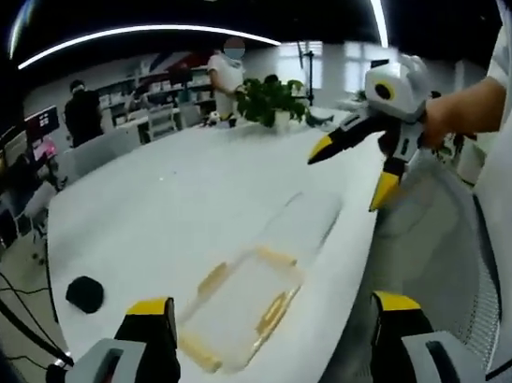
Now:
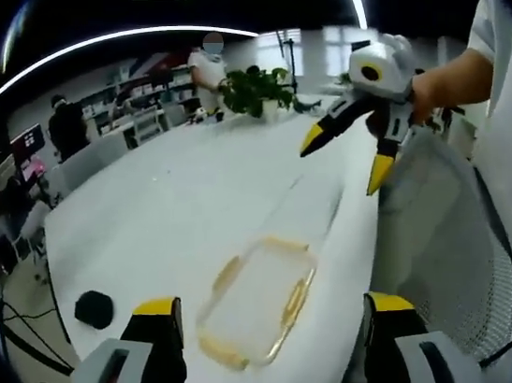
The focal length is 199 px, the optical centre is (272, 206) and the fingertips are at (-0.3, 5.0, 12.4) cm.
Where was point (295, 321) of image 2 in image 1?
[272, 332]
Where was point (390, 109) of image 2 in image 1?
[401, 129]
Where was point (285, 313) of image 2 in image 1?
[262, 323]
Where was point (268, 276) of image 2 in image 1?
[253, 285]
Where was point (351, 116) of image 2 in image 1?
[362, 132]
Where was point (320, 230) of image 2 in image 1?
[313, 244]
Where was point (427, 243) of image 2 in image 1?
[424, 266]
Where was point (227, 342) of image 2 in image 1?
[205, 344]
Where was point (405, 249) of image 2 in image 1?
[398, 273]
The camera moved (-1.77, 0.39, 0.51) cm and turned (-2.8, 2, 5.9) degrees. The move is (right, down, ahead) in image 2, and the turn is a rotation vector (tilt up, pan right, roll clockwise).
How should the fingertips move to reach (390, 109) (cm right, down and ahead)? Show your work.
Match in image 1: (401, 129)
Lens distortion: too large to triangulate
Depth by eye ≈ 19.6 cm
Right of the camera ≈ 14.9 cm
Down from the camera ≈ -12.2 cm
From the fingertips = (right, down, depth) − fingertips = (14.9, -12.2, 19.6) − (-0.3, 5.0, 12.4) = (15.2, -17.2, 7.2) cm
Between the fingers? no
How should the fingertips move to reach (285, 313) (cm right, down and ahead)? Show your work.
Match in image 1: (262, 323)
Lens distortion: large, but it has little effect on this depth
With the camera's turn undone = (262, 323) rotated by (2.8, -2, -5.9) degrees = (267, 311)
Parallax in x = 267 − 285 = -18 px
Pixels from centre = 267 − 272 = -5 px
Depth = (focal length × move right − pixels from centre × move ahead) / parallax = (199 × (-1.77) − (-5) × 0.51) / (-18) = (-352.23 − (-2.55)) / (-18) = -349.68 / (-18) = 19.4 cm
Right of the camera ≈ 1.4 cm
Down from the camera ≈ 11.7 cm
From the fingertips = (right, down, depth) − fingertips = (1.4, 11.7, 19.4) − (-0.3, 5.0, 12.4) = (1.7, 6.7, 7.0) cm
Between the fingers? no
